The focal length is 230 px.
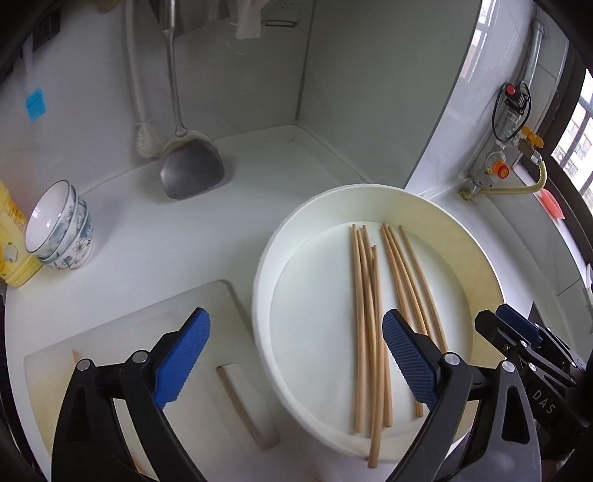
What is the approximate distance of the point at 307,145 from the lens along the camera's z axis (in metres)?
0.402

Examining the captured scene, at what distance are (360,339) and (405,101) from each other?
0.894 feet

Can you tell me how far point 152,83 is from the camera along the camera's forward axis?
206 mm

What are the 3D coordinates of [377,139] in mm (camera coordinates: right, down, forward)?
(111, -149, 275)

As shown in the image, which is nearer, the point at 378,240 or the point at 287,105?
the point at 378,240

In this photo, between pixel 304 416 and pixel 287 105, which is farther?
pixel 287 105

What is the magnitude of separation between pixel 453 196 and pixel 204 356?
538 mm

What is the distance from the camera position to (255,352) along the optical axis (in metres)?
0.203

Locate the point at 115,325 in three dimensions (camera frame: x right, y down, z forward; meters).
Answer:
(-0.205, 0.088, 0.185)

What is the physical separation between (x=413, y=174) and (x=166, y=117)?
363 mm

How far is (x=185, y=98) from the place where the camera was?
0.259 metres

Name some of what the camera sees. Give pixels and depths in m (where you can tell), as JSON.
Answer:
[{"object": "yellow detergent bottle", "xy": [11, 237]}, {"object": "cream round basin", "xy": [463, 237], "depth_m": 0.240}, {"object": "white cutting board", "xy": [122, 334], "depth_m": 0.182}, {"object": "metal spatula", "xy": [193, 163], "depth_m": 0.275}]

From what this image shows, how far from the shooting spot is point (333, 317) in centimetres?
21.7

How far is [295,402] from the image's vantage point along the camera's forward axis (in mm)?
127

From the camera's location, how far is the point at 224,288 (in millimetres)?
234

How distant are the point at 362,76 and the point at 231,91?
0.204 m

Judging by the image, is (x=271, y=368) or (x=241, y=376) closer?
(x=271, y=368)

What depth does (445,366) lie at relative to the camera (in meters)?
0.061
